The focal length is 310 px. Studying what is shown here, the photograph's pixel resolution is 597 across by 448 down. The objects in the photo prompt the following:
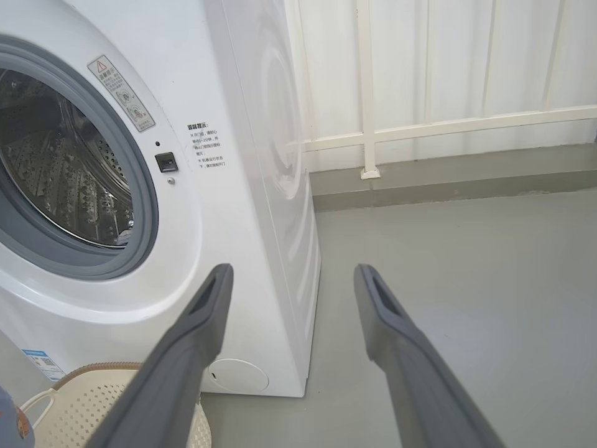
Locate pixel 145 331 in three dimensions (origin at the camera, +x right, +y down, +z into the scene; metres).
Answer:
(-0.251, 0.176, 0.486)

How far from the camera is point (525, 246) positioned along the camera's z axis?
0.782m

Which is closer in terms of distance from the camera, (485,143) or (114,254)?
(114,254)

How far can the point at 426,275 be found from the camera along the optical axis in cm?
75.8

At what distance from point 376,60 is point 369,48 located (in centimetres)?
6.5

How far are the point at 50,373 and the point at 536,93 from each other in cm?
153.5

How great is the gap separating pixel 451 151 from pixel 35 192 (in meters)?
1.243

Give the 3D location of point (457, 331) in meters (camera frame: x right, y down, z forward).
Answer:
(0.314, 0.213, 0.612)

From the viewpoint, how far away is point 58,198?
1.775 feet

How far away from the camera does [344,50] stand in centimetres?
95.1

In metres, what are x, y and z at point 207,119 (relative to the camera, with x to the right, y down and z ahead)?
(-0.090, -0.104, 0.296)

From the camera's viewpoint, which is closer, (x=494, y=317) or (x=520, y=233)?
(x=494, y=317)

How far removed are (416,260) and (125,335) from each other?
0.681m

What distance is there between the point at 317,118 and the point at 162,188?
0.809 meters

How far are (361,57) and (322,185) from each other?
0.439 meters

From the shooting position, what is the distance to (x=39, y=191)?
52.8cm

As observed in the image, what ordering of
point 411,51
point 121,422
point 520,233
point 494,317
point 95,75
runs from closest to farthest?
1. point 121,422
2. point 95,75
3. point 494,317
4. point 520,233
5. point 411,51

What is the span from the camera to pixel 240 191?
1.094 ft

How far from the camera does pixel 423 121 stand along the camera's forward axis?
1.050 meters

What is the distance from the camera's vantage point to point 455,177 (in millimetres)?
1037

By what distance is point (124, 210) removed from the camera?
1.718 ft

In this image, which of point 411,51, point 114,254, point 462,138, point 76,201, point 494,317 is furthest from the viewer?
point 462,138
